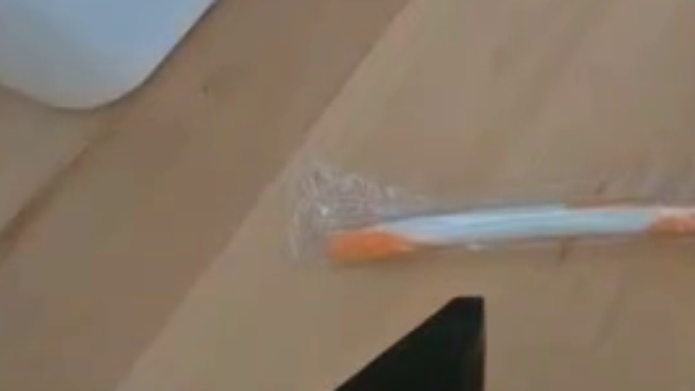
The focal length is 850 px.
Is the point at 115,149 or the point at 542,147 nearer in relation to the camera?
the point at 542,147

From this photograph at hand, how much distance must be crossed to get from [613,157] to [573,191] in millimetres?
14

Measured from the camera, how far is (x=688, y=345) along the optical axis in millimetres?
193

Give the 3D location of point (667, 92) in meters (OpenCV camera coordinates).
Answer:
(0.084, -0.027, 0.211)

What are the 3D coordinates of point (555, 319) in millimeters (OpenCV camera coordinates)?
(51, 30, 202)

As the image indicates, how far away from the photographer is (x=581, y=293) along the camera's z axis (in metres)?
0.202

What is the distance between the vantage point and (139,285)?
0.747ft

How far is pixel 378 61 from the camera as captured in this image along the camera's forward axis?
0.231m

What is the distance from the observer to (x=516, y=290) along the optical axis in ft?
0.675

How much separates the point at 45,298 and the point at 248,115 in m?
0.068

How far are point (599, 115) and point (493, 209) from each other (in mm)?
39

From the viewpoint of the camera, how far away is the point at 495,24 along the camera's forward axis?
0.744 feet

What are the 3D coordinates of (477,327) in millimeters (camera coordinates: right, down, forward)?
(15, 15, 96)

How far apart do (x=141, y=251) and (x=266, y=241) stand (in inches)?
1.28

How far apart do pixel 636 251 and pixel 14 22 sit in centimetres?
14.9

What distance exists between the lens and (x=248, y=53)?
0.787ft

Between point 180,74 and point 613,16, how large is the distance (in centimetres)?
11.9

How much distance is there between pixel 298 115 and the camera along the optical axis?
0.760ft

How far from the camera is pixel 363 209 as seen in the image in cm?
22.0

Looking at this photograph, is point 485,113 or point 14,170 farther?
point 14,170
